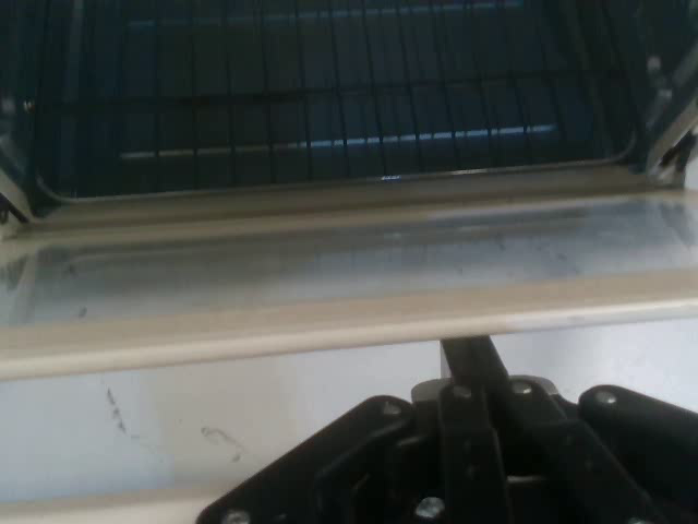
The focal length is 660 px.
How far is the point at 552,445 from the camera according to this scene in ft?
0.364

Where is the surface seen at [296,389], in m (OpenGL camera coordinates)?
(-0.031, -0.075, -0.384)

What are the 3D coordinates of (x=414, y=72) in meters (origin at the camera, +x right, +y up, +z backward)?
(0.045, 0.132, -0.462)

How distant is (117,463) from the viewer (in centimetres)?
36.6

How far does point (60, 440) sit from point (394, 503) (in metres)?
0.299

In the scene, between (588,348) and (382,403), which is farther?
(588,348)

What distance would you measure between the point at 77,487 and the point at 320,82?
0.962 ft

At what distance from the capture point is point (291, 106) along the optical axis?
0.450 meters

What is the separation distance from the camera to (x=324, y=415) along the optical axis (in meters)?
0.379

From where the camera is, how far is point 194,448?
14.57 inches

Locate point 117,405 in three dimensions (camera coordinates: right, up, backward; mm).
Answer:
(-132, -82, -377)

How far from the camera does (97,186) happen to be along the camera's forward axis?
42.4 cm

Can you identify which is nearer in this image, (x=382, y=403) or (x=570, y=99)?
(x=382, y=403)

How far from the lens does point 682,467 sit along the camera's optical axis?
122 mm

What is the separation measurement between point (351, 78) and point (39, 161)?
0.208 m

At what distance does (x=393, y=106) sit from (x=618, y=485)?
0.380m

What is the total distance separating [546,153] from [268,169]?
0.606 ft

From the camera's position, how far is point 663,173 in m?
0.385

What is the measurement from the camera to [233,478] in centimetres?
36.8

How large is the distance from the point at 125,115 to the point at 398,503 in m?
0.382
